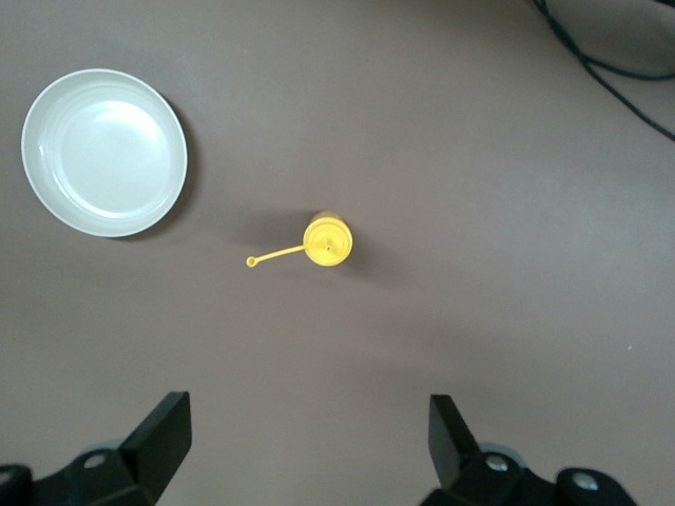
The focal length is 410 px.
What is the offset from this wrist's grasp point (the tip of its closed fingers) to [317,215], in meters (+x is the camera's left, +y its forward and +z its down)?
(0.018, 0.367, -0.111)

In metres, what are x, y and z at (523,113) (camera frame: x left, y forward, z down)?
(-0.235, 0.519, -0.182)

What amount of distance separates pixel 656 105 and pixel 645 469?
1.688 ft

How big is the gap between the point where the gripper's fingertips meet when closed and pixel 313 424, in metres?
0.449

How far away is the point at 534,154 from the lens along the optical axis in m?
0.527

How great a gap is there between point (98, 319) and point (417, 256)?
43.7cm

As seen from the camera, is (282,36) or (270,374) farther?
(270,374)

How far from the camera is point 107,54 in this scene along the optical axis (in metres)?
0.499

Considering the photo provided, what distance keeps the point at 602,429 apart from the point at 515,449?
13.0 cm

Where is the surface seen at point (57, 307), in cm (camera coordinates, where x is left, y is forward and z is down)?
(38.0, 54.3, 7.0)

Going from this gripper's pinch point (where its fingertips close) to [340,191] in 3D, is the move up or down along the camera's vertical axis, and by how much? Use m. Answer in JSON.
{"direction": "up", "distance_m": 0.142}

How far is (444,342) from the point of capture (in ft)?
1.835

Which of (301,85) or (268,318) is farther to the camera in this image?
(268,318)

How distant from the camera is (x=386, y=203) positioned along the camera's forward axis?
53.2 cm

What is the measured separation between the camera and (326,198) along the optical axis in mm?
529

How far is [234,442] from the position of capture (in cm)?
57.6

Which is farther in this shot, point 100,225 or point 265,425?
point 265,425

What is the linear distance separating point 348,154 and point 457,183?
146mm

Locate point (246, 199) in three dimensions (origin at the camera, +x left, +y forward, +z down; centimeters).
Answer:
(12.2, 52.8, -7.1)

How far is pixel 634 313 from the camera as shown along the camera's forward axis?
561mm

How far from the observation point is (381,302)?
1.804ft

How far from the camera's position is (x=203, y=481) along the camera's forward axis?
0.584 m

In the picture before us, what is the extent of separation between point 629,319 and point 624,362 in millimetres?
62

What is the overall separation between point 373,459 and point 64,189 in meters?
0.552

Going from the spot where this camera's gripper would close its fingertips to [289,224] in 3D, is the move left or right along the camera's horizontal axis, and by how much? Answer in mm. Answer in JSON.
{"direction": "left", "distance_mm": 55}
